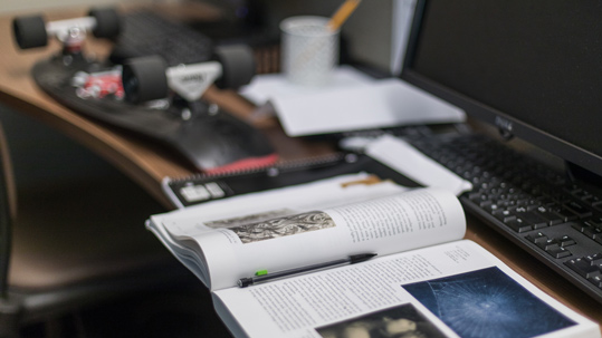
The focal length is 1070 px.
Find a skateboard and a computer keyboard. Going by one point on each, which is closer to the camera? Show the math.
Skateboard: pixel (149, 93), depth ≈ 154.4 cm
Computer keyboard: pixel (160, 40), depth ≈ 199.4 cm
Depths: 154.4 < 199.4
Closer: skateboard
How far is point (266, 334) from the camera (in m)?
1.096
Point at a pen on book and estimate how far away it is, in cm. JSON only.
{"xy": [303, 269], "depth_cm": 121.1}
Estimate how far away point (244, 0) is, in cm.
230.8
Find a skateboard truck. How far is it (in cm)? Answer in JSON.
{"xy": [187, 79], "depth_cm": 159.5}
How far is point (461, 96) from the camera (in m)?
1.525
